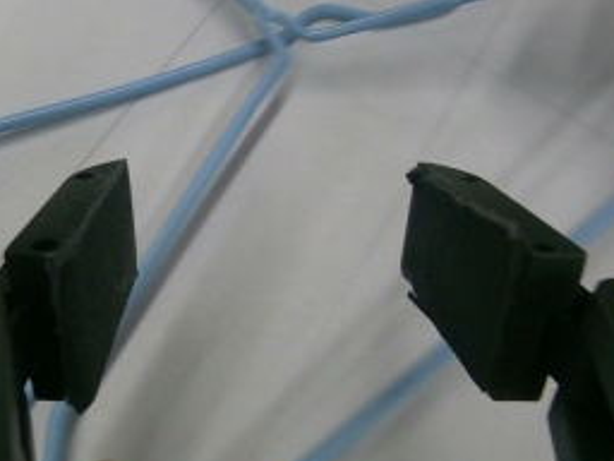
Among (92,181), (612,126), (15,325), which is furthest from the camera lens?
(612,126)

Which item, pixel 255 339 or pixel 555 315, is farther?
pixel 255 339

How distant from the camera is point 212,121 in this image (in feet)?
0.58

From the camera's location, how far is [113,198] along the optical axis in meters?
0.10

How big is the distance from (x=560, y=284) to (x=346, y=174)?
10.4cm

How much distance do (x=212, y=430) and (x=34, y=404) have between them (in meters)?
0.05

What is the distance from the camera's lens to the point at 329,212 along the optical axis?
174 mm

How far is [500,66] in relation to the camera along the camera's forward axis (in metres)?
0.21

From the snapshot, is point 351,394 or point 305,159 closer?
point 351,394

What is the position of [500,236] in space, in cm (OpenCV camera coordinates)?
(3.1, 0.1, 8.9)

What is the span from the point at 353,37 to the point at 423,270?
0.12 meters

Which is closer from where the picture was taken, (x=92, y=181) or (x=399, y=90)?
(x=92, y=181)

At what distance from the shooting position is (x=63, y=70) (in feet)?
0.56

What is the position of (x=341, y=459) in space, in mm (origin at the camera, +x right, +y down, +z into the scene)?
(9, 65, 147)

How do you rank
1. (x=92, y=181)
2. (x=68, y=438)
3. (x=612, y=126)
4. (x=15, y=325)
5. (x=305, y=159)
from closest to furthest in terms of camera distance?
(x=15, y=325)
(x=92, y=181)
(x=68, y=438)
(x=305, y=159)
(x=612, y=126)

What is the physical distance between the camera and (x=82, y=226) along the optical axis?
0.08 m

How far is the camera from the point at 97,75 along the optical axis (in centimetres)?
17.2

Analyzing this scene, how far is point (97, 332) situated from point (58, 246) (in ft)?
0.07

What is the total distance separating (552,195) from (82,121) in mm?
164

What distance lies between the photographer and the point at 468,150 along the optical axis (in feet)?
0.64

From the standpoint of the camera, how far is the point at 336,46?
199mm

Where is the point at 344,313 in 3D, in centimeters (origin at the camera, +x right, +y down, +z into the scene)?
(1.1, 2.6, 16.3)

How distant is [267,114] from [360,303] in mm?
72
